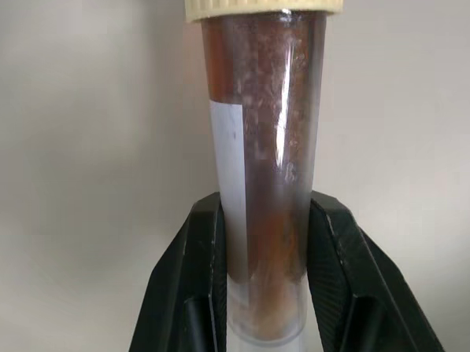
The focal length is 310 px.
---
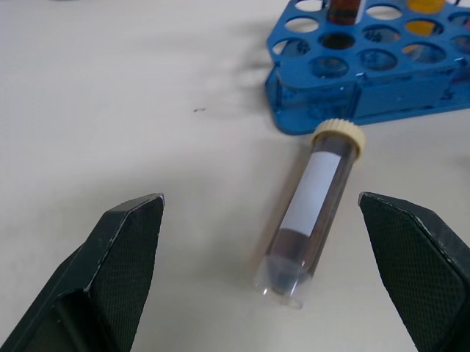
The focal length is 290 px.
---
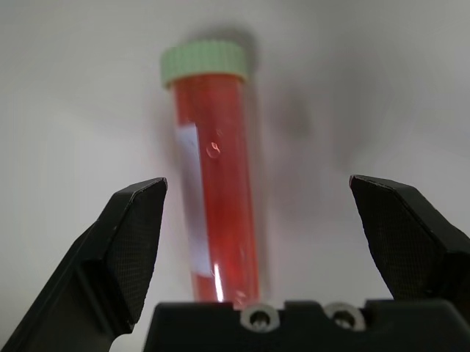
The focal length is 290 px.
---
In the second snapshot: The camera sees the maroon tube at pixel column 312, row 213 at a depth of 0.149 meters.
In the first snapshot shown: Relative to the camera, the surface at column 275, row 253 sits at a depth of 0.077 meters.
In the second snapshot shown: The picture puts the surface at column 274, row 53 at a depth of 0.217 meters.
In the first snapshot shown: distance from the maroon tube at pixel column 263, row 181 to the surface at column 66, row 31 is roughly 0.071 meters
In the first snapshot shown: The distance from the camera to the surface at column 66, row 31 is 0.087 meters.
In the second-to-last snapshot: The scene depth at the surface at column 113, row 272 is 0.064 meters.
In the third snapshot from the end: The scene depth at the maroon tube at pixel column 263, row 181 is 0.069 meters.
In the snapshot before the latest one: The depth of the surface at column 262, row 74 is 0.266 meters.
